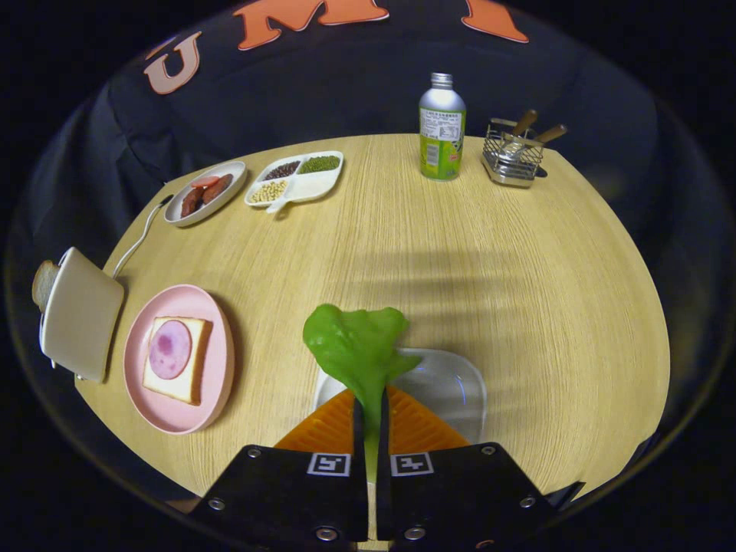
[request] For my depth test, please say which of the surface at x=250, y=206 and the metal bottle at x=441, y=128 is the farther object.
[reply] the surface at x=250, y=206
